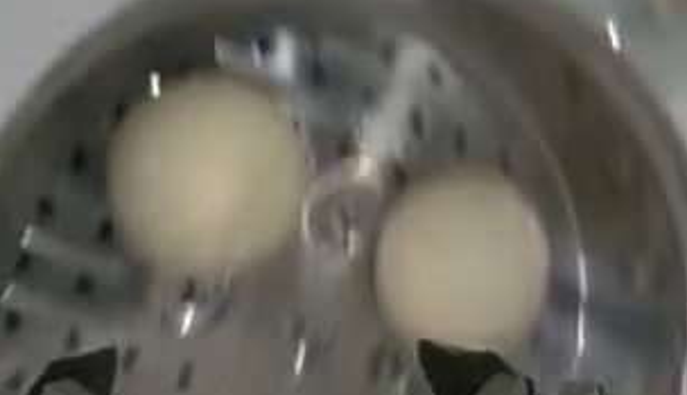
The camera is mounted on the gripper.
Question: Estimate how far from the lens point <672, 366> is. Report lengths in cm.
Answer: 32.2cm

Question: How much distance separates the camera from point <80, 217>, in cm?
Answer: 28.2cm

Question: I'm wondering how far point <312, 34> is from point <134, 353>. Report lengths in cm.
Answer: 15.0cm

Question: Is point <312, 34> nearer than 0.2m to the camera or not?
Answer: No

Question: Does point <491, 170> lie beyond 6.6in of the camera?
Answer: Yes

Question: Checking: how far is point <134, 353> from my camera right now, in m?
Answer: 0.298m

